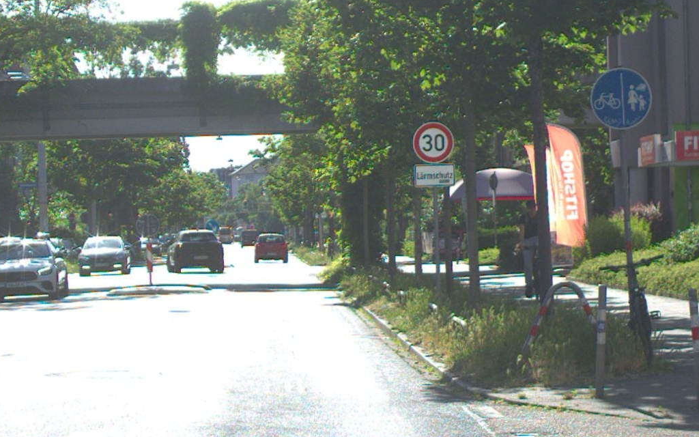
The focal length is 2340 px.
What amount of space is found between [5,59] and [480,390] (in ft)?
153

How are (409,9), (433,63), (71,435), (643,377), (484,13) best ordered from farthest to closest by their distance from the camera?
(433,63)
(409,9)
(484,13)
(643,377)
(71,435)

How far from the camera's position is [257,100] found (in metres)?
71.3

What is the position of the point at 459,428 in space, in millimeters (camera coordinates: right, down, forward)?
(819, 1555, 17421)

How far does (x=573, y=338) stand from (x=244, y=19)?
50.2 meters

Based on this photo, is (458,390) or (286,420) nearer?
(286,420)

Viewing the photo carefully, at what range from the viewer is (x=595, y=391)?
20.4m

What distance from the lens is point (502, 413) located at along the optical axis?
18.9 m

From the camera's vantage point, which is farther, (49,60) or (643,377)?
(49,60)

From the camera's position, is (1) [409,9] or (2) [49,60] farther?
(2) [49,60]

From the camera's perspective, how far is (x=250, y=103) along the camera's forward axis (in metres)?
71.4

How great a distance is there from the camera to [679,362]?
22743 mm

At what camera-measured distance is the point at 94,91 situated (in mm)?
71502

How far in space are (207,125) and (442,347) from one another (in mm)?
43882

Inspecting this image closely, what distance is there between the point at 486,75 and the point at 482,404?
10799mm

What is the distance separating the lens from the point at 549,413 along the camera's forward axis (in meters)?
19.0

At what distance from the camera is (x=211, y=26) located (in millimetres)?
71559

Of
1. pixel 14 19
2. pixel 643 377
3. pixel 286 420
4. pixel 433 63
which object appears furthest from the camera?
pixel 14 19

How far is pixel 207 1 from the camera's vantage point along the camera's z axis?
7175 centimetres

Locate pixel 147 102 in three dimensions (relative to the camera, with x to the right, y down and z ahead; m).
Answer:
(-6.24, -3.53, 72.00)

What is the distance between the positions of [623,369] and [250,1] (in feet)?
175

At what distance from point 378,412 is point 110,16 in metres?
46.4

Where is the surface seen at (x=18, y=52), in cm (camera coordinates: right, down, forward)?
(-938, -467, 6605)
